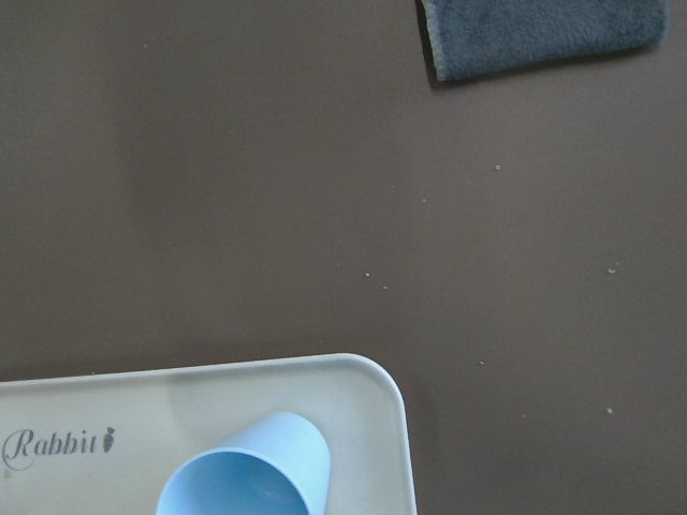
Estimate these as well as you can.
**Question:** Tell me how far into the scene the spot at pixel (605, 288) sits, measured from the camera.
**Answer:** It's 0.274 m away.

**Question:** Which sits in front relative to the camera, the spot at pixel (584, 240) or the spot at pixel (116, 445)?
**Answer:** The spot at pixel (584, 240), it seems.

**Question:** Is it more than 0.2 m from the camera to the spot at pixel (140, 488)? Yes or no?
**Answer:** Yes

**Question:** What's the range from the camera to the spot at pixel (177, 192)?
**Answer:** 0.315 m or so.

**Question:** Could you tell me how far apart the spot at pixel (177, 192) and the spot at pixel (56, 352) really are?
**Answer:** It's about 0.137 m.

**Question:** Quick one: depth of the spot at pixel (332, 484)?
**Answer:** Approximately 0.299 m.

